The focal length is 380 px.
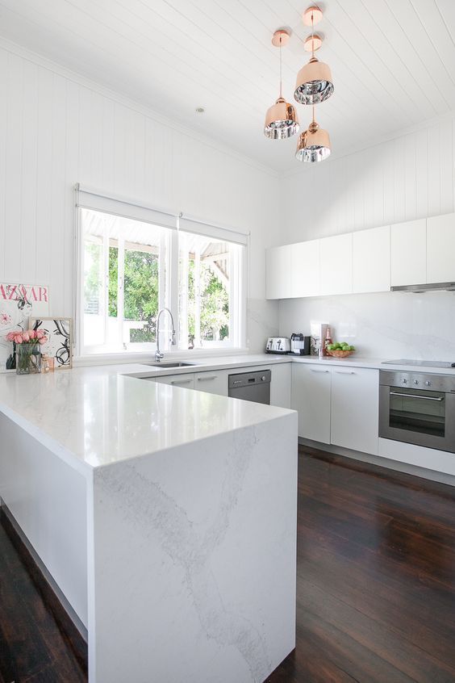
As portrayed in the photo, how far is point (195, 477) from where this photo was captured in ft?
3.34

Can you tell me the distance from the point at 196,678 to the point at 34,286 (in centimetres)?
234

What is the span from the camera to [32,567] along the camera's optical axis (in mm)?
1855

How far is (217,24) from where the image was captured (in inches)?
90.4

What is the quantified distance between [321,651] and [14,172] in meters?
3.01

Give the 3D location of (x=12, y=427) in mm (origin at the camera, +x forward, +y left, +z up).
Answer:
(2088, 1171, -468)

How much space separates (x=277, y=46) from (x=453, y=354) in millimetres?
2658

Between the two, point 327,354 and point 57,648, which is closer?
point 57,648

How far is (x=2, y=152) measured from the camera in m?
2.44

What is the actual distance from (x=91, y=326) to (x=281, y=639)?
235 cm

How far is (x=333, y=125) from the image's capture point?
135 inches

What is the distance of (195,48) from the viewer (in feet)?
8.15

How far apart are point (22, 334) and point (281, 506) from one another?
6.27 ft

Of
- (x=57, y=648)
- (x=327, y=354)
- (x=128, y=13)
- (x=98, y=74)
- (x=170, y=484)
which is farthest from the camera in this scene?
(x=327, y=354)

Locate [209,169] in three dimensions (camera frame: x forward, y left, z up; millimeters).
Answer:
(3744, 177, 1674)

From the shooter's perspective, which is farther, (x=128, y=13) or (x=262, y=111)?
(x=262, y=111)

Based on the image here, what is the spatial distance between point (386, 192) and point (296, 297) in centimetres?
130

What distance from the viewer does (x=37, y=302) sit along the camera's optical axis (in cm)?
259

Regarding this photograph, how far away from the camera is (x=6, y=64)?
2.44 meters

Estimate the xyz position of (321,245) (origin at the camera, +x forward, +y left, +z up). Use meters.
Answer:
(3.84, -0.94, 0.96)

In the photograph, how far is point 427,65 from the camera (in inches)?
105

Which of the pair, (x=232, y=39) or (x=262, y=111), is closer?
(x=232, y=39)

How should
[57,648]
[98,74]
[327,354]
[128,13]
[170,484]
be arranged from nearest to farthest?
[170,484] → [57,648] → [128,13] → [98,74] → [327,354]
